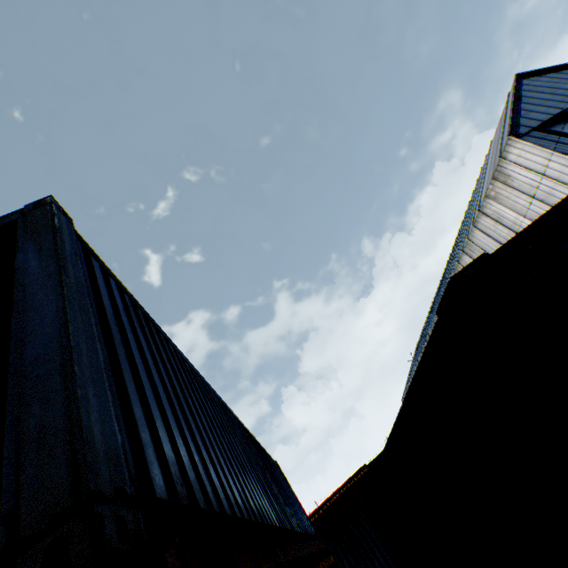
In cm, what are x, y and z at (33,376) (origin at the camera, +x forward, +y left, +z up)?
(133, 117, -43)

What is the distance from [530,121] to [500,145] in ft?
7.65

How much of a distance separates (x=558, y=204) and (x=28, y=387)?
9.50 feet

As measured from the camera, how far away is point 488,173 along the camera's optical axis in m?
23.4

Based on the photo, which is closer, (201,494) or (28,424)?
(28,424)

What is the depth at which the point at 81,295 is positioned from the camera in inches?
75.2

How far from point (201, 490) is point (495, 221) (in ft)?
86.9

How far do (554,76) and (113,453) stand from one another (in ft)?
127

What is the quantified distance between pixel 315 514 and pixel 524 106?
39566mm

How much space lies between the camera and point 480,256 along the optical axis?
1.35 m

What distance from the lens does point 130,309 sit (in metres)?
3.29

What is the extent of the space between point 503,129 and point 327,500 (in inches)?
1430

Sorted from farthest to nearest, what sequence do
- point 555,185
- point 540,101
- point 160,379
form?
point 540,101, point 555,185, point 160,379

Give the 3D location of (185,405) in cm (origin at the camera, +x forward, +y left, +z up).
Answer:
(312, 108, -133)

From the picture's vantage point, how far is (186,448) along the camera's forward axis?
7.84 feet

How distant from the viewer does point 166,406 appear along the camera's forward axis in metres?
2.45

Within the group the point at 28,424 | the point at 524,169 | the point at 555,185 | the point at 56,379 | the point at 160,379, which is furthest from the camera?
the point at 524,169

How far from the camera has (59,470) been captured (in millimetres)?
1028

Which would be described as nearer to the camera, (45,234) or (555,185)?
(45,234)

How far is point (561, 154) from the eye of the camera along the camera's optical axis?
16.2 metres

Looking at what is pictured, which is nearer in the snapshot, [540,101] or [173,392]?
[173,392]

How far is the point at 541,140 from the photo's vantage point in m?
18.2

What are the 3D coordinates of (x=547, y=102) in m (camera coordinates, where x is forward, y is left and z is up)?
(21.70, -20.11, 13.87)
